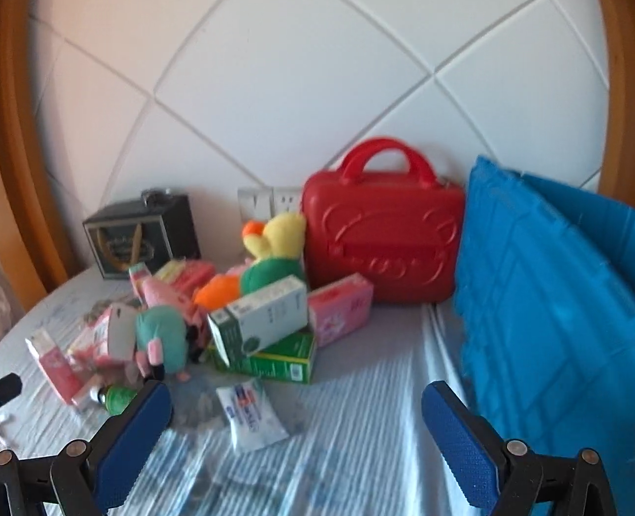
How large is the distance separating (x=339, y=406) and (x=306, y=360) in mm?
80

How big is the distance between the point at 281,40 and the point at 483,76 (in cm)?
39.1

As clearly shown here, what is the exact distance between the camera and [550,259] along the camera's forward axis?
0.577 ft

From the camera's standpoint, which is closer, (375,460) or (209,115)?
(375,460)

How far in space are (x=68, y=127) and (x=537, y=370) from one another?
102.9cm

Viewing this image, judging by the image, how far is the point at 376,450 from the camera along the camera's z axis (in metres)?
0.316

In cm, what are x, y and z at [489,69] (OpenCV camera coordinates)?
(33.9, -38.1, 44.3)

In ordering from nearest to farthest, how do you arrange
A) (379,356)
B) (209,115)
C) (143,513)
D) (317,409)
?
(143,513) → (317,409) → (379,356) → (209,115)

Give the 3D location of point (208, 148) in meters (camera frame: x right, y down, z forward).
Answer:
(-0.228, -0.241, 0.598)

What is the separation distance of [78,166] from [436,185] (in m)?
0.880

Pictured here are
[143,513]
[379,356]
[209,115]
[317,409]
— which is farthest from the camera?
[209,115]

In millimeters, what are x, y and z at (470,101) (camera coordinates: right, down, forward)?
(302, -315, 487)

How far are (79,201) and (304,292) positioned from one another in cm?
76.1

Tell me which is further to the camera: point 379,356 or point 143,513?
point 379,356

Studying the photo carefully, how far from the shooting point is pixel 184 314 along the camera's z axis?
1.472ft

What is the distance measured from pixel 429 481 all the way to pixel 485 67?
2.267 feet

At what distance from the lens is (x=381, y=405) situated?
1.227ft

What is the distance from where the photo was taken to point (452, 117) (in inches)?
20.12

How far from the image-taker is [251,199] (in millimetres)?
642

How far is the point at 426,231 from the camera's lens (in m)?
0.466

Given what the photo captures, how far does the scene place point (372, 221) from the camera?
47.0 cm

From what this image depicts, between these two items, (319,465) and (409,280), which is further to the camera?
(409,280)

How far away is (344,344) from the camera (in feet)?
1.569
